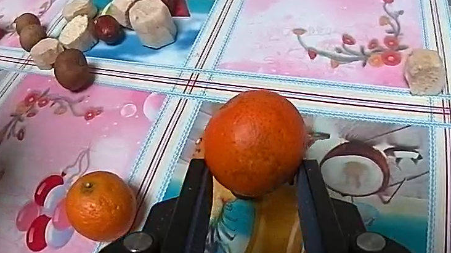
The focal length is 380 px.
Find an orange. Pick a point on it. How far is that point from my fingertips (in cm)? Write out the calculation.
Where the fingertips would meet: at (257, 175), depth ~ 12.9 cm
Orange: at (256, 134), depth ~ 10.7 cm
Forward = object depth - fingertip depth = 10.7 - 12.9 = -2.2 cm
Right of the fingertips ~ 0.0 cm
Down from the fingertips ~ -1.8 cm
Total distance = sqrt(forward**2 + right**2 + down**2) = sqrt((-2.2)**2 + 0.0**2 + (-1.8)**2) = 2.8 cm
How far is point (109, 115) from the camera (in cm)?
21.0
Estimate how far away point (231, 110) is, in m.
0.12
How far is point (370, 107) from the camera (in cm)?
19.2
